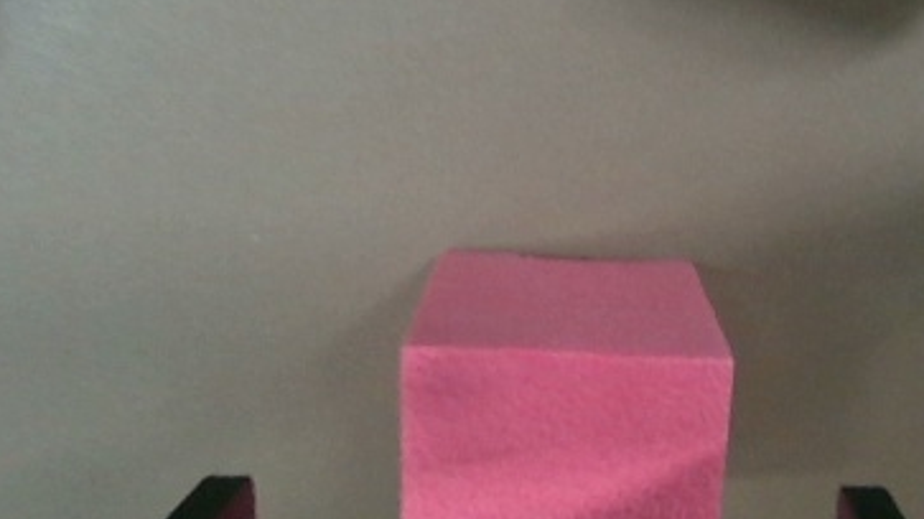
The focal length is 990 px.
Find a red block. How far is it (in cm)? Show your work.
Position in the image: (563, 441)
Endpoints: (403, 439), (726, 449)
Apparent span = √((726 - 403)² + (449 - 439)²) = 323 px
True span ≈ 6.0 cm
Distance from the camera = focal length · true span / apparent span = 990 · 6.0 / 323 = 18.4 cm
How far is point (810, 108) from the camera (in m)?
0.229
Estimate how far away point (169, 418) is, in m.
0.240
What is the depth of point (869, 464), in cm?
25.0
